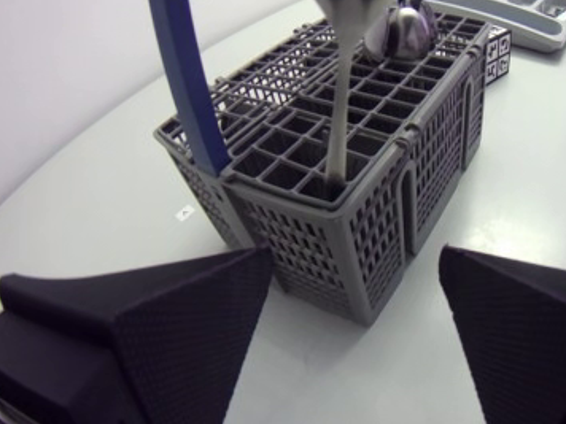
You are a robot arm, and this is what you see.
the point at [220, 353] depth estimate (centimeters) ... 7.2
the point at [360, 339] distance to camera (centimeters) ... 21.8
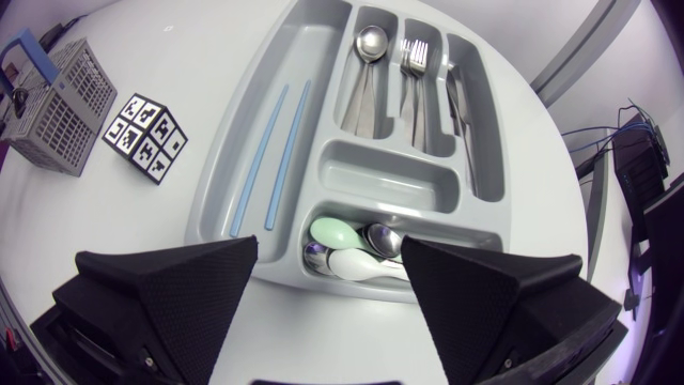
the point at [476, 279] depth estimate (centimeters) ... 5.5
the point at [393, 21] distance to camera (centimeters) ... 27.9
